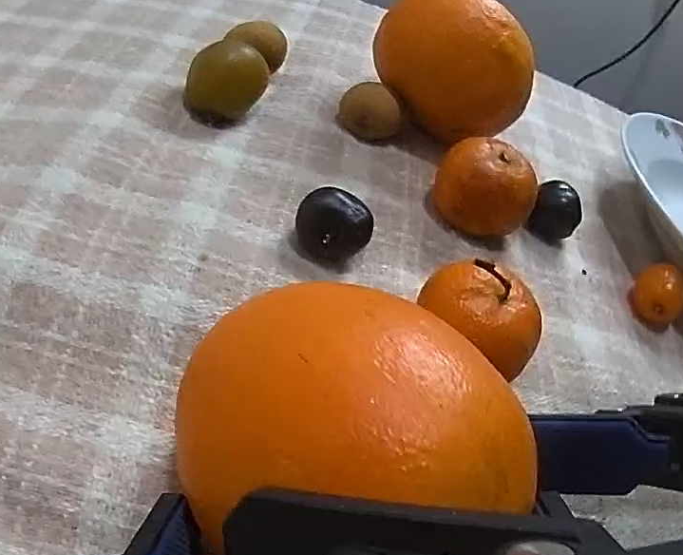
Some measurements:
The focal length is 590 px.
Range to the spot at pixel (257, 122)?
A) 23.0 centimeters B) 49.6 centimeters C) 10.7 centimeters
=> A
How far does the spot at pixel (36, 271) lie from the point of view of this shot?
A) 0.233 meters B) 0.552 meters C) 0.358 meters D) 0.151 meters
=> D
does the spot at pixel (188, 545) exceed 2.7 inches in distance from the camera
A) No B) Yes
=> B
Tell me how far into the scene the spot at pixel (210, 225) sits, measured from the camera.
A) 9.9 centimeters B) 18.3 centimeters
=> B
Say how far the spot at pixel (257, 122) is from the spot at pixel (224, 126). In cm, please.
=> 1.5 centimeters
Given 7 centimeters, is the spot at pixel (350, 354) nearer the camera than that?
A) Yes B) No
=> B
